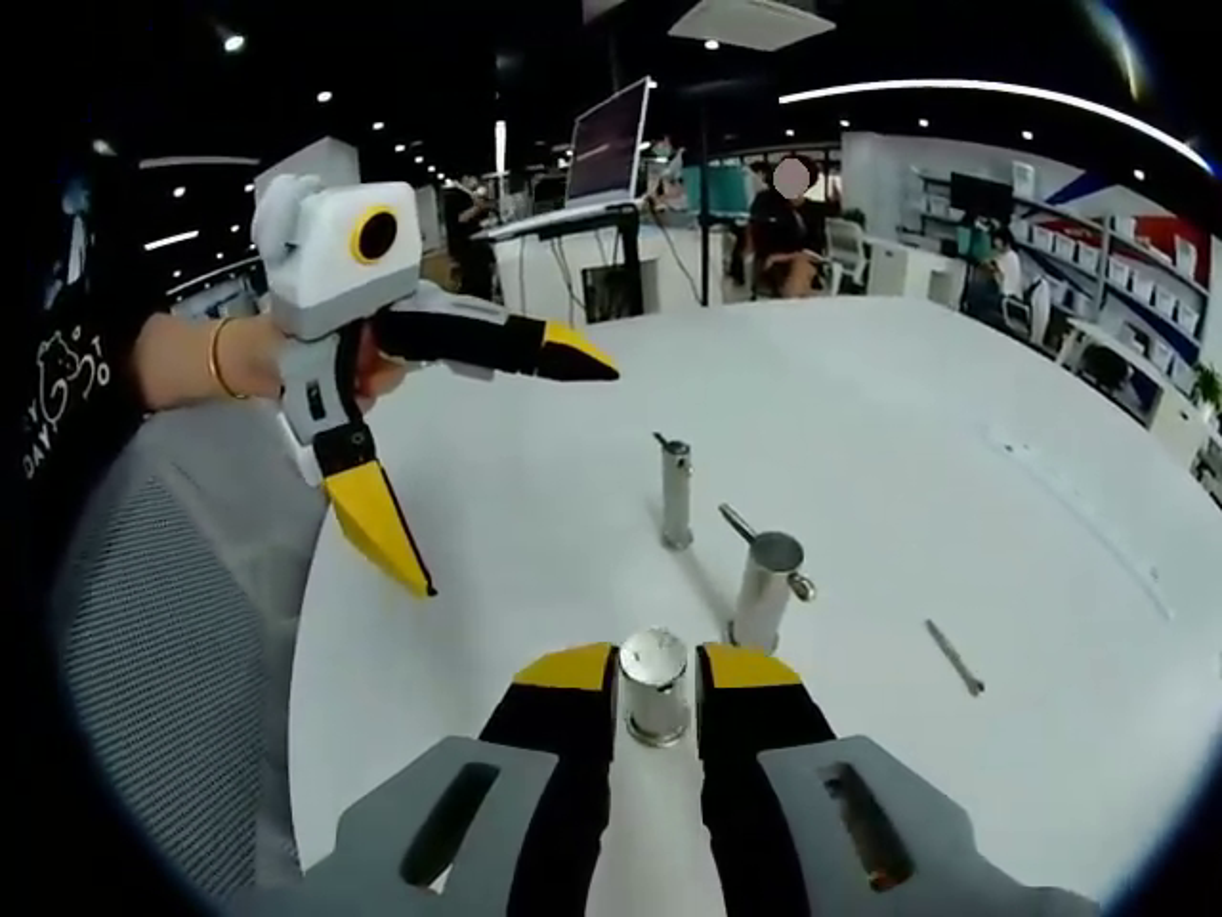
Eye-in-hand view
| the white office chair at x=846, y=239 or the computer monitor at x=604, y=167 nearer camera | computer monitor |
